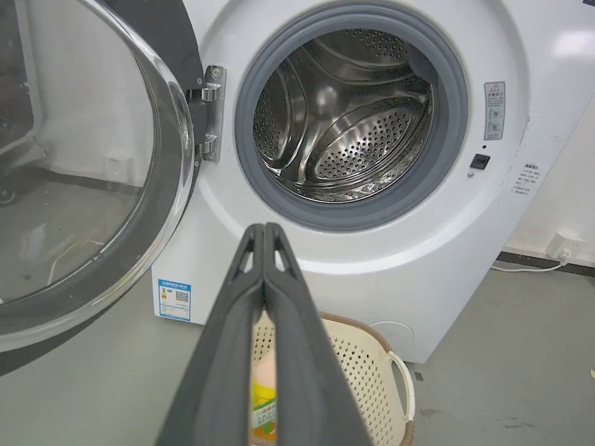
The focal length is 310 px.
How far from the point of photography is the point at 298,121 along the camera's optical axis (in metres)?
0.806

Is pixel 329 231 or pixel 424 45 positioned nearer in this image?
pixel 424 45

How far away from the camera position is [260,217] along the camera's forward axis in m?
0.527

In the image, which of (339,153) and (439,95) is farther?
(339,153)

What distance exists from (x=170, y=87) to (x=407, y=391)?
1.684 ft

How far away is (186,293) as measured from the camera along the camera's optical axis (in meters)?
0.601

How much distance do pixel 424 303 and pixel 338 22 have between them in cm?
49.9

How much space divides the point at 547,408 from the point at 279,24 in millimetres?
937

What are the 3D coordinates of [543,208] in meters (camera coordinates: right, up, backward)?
(0.850, 0.051, -1.094)

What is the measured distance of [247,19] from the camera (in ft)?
1.257

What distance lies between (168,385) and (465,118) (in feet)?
2.212

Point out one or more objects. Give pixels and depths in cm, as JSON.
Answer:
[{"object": "plush toy", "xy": [263, 397], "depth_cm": 44.5}, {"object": "basket", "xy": [366, 366], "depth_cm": 58.9}]

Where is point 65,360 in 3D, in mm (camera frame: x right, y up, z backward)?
(-455, -272, -548)

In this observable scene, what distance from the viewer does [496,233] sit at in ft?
1.683

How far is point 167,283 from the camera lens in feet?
1.931

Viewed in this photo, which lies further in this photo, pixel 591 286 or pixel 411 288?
pixel 591 286

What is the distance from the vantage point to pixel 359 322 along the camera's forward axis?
1.937ft

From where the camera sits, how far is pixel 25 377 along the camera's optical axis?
50.3 cm
